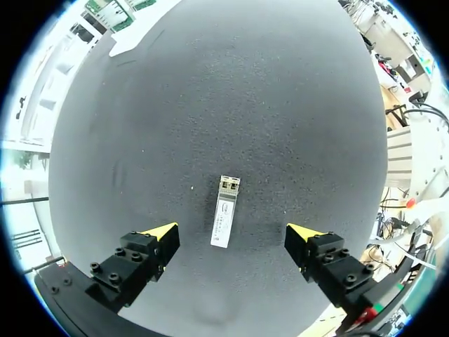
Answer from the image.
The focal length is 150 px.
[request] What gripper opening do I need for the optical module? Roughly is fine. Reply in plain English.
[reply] I'd put it at 14 mm.
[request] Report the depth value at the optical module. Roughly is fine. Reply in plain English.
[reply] 104 mm from the camera.
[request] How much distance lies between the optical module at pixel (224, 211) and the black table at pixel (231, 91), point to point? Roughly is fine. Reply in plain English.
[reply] roughly 98 mm
